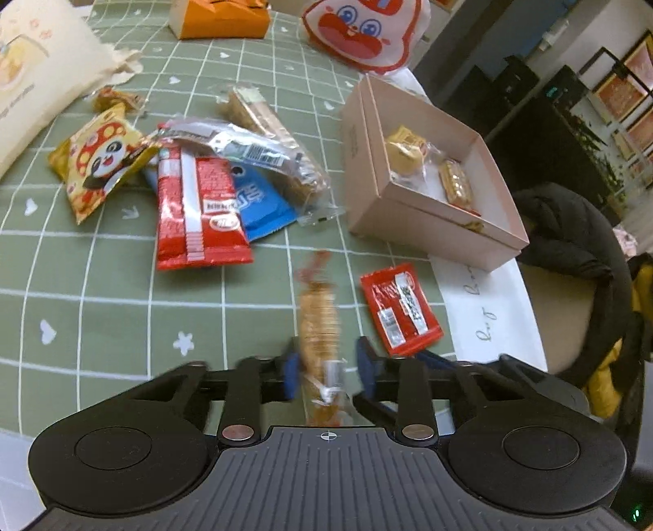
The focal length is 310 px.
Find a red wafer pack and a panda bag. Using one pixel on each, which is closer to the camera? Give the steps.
Red wafer pack: at (404, 320), depth ≈ 24.1 cm
Panda bag: at (375, 36), depth ≈ 40.2 cm
Comparison: 24.1 < 40.2
Closer: red wafer pack
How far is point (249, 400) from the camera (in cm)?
7.3
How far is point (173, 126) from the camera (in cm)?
20.6
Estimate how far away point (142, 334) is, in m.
0.163
